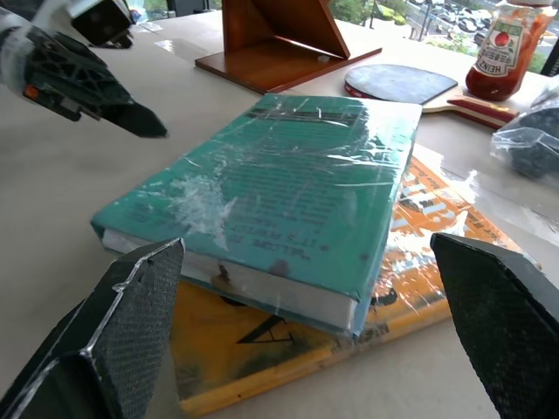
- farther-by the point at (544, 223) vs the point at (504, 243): 5.1 cm
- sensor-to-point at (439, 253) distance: 9.8 cm
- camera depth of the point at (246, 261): 15.4 cm
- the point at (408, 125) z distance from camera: 25.7 cm
